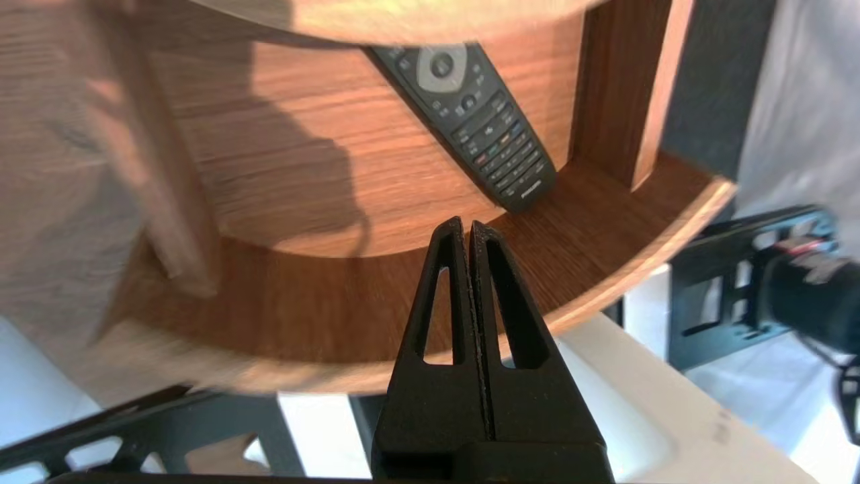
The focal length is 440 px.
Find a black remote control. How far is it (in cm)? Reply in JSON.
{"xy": [446, 76], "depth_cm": 24.4}
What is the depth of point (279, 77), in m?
0.237
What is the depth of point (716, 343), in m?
0.468
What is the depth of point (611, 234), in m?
0.272
